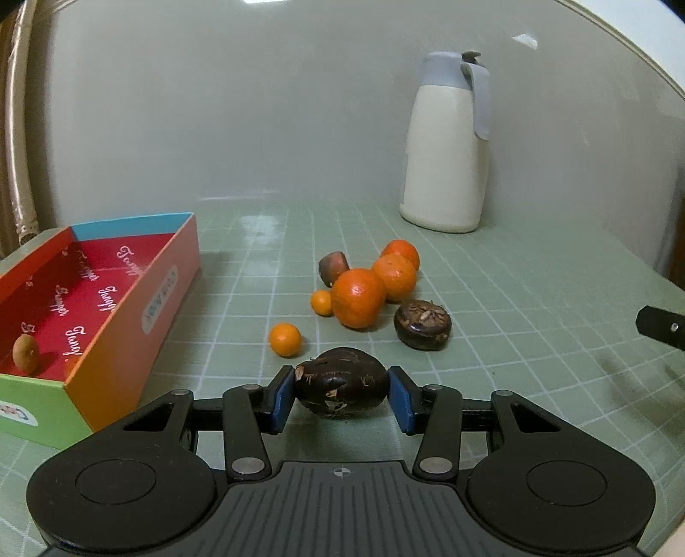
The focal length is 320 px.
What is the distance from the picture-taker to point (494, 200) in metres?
0.545

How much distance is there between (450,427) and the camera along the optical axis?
0.077 m

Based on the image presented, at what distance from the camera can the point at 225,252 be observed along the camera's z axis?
1.144ft

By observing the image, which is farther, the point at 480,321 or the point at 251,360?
the point at 480,321

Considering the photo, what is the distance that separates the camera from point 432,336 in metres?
0.207

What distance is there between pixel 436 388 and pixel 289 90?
1.663 ft

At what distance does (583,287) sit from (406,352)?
28.1cm

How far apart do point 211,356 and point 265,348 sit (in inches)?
1.49

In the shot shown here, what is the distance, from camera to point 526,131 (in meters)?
0.476

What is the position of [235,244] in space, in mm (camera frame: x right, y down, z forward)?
(-127, -61, 366)

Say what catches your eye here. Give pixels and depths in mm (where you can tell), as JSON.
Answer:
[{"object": "small brown fruit", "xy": [27, 352]}, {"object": "small kumquat", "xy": [285, 339], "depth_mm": 197}, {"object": "cream thermos jug", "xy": [448, 146], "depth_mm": 376}, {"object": "dark brown water chestnut", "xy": [341, 382]}, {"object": "colourful open box", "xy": [99, 300], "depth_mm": 241}]

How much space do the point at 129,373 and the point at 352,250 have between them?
0.268m

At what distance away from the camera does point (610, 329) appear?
0.239 m

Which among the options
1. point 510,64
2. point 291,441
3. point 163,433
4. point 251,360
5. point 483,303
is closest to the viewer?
point 163,433

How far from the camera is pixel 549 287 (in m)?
0.309

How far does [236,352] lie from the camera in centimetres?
20.5

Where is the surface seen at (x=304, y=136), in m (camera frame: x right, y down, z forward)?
(-0.060, -0.261, 0.478)

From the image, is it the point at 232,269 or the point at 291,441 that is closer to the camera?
the point at 291,441
